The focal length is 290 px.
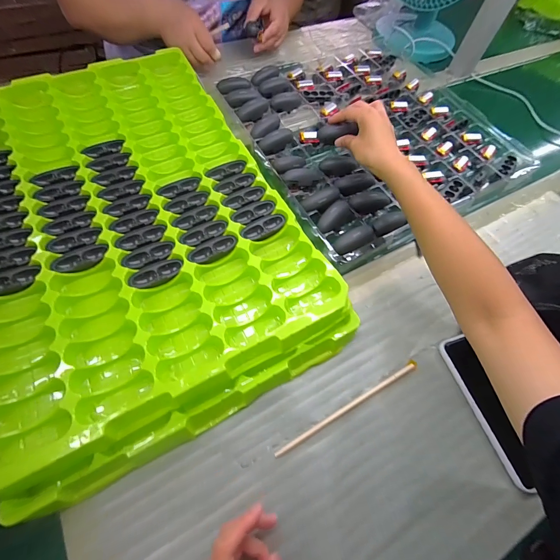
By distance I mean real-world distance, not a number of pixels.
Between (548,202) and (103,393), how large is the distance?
0.722 metres

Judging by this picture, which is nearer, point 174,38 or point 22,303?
point 22,303

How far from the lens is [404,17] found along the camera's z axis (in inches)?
28.60

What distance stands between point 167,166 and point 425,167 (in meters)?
0.438

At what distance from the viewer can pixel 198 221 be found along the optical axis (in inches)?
15.85

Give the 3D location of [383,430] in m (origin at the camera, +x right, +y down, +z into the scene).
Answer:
(0.117, 0.171, 0.325)

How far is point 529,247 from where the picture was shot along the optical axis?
442mm

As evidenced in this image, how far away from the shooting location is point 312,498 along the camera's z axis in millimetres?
288

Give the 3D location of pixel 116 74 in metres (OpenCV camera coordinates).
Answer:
(-0.286, -0.360, 0.502)

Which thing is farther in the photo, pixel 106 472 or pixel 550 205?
pixel 550 205

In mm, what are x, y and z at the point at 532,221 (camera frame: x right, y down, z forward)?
(418, -96, 474)

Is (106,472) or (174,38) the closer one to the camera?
(106,472)

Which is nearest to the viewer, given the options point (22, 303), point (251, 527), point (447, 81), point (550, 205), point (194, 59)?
point (251, 527)

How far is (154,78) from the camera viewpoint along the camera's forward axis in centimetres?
50.7

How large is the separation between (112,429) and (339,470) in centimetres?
22.9

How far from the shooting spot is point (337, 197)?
1.466ft

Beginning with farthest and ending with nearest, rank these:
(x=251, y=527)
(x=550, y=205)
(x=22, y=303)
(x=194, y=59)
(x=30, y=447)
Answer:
(x=194, y=59)
(x=550, y=205)
(x=22, y=303)
(x=30, y=447)
(x=251, y=527)

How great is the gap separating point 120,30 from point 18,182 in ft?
1.298

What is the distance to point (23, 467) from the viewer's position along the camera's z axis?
0.851ft

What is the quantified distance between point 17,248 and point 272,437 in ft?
1.266

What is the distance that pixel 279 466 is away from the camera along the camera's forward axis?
301 millimetres

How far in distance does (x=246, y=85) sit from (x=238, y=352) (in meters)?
0.514

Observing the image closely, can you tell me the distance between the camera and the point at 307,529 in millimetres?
277
